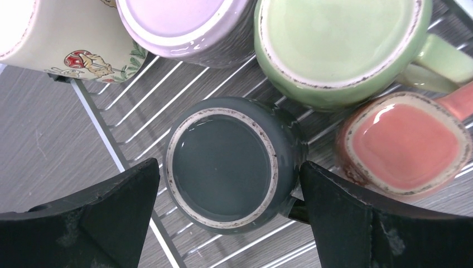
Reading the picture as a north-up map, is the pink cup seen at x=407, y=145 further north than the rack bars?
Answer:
no
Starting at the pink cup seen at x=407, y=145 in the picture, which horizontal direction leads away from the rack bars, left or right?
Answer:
right
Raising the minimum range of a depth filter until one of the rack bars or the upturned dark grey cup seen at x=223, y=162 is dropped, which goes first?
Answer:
the upturned dark grey cup
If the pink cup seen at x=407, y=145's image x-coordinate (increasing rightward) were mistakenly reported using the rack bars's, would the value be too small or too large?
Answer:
too small
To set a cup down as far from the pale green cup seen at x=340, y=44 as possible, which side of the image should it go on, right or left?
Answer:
left
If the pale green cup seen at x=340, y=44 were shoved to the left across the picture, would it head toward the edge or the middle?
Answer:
the middle
